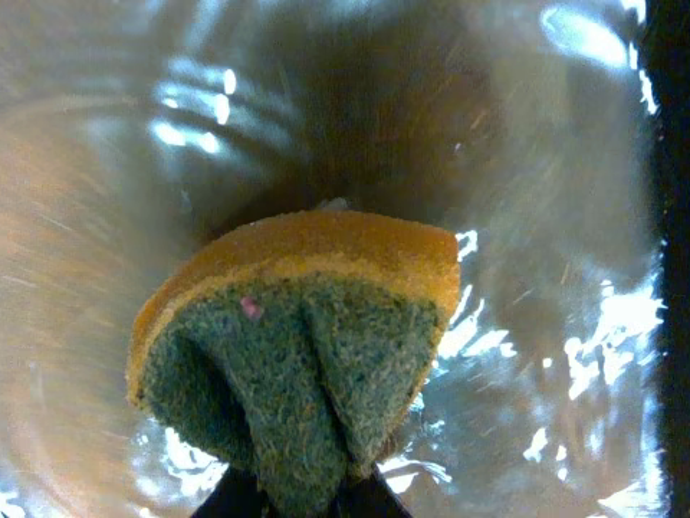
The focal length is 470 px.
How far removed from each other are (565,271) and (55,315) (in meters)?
0.118

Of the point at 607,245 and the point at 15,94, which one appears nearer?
the point at 15,94

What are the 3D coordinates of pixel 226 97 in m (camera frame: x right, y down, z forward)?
(-0.023, -0.031, 0.088)

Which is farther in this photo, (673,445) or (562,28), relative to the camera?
(673,445)

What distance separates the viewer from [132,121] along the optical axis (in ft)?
0.291

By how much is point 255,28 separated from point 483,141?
0.049m

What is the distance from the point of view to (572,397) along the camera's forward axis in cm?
12.0

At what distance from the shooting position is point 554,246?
10.5 cm

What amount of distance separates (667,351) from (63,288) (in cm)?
13.9

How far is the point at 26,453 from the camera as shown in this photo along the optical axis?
120 millimetres

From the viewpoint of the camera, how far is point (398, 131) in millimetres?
93

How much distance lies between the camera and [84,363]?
110 millimetres

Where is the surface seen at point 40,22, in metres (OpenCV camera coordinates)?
(-0.057, -0.044, 0.081)

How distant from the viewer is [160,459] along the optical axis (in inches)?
4.78

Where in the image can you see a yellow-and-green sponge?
(306,338)

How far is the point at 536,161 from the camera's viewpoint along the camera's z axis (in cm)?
9.8
